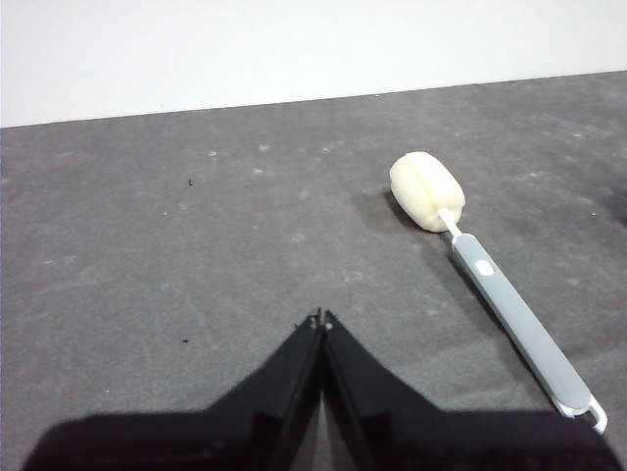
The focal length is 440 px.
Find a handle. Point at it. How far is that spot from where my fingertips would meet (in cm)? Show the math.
Where the fingertips would meet: at (320, 326), depth: about 13.3 cm
Handle: at (571, 396), depth: about 23.5 cm
Ahead = object depth - fingertip depth = 23.5 - 13.3 = 10.2 cm
Right of the fingertips: about 13.2 cm
Down from the fingertips: about 5.8 cm
Total distance = sqrt(ahead^2 + right^2 + down^2) = sqrt(10.2^2 + 13.2^2 + 5.8^2) = 17.7 cm
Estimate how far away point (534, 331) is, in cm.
26.9
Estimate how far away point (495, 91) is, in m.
0.758
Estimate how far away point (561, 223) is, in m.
0.404
